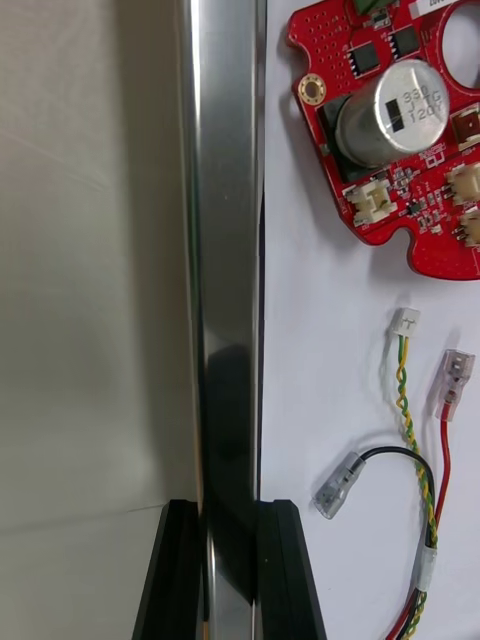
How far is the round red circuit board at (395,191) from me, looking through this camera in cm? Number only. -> 10.4
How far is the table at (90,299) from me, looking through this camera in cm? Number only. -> 9.6
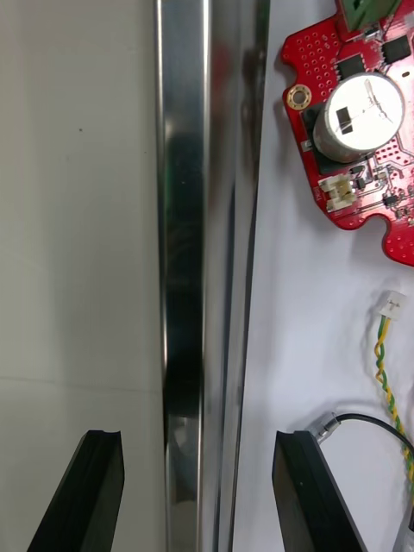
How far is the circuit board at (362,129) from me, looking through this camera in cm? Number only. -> 7.0
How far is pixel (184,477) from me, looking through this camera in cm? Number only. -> 9.4
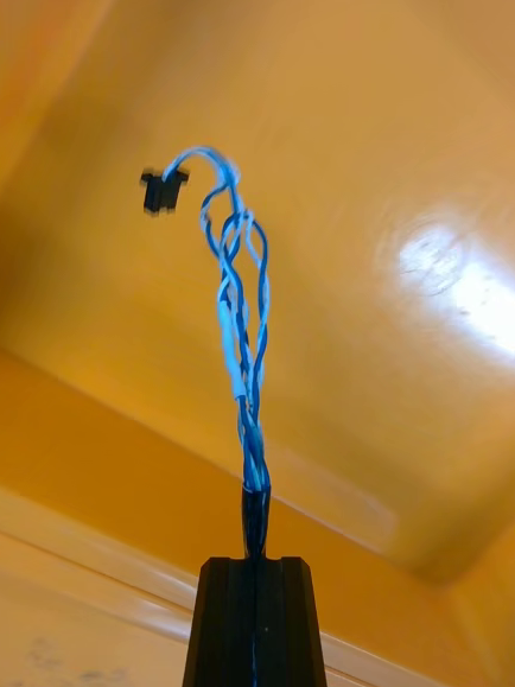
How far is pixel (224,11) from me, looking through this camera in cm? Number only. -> 16.0
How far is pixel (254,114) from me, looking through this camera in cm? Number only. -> 17.3
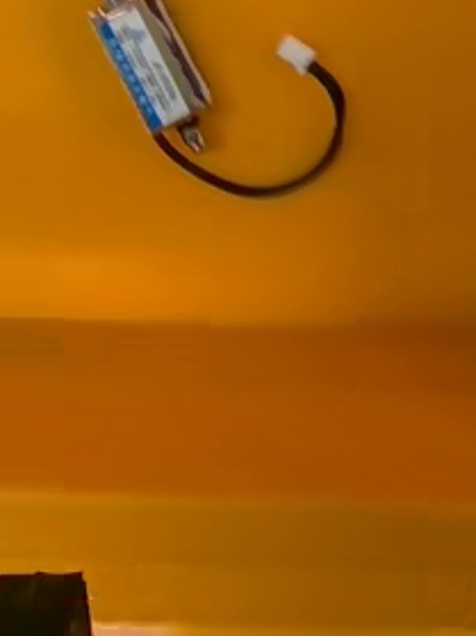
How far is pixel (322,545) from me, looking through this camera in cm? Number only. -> 18.1
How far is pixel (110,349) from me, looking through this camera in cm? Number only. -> 23.0
